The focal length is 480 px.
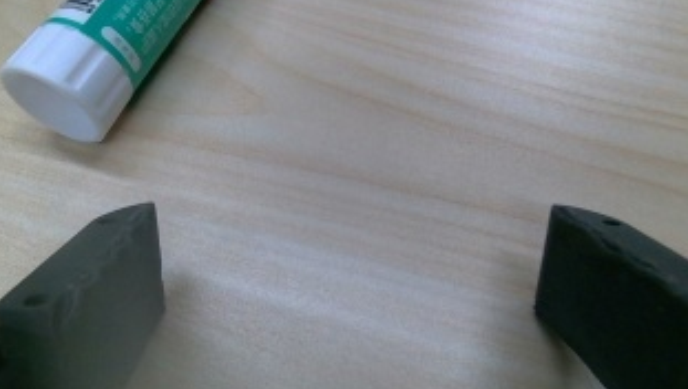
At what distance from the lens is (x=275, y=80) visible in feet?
0.447

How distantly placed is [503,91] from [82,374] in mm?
123

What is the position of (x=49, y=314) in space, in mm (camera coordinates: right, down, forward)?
(-35, 14, 54)

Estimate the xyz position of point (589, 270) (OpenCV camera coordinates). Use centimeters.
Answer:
(3.9, 1.2, 7.9)

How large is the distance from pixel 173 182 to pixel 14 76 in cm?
4.2

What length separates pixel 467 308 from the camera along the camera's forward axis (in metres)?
0.108

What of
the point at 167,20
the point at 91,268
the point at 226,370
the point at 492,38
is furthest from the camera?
the point at 492,38

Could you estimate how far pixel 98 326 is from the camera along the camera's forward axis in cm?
6.5

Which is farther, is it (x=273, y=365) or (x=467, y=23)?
(x=467, y=23)

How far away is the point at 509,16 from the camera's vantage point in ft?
0.506

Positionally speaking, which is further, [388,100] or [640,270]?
[388,100]

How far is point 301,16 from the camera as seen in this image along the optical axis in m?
0.149

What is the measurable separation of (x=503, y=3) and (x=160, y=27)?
105mm

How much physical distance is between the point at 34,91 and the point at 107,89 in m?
0.016

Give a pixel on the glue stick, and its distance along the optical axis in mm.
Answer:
(131, 23), 114 mm

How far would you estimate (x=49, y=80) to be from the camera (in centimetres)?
10.2

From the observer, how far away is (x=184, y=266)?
108mm

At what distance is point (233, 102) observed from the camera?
132 mm
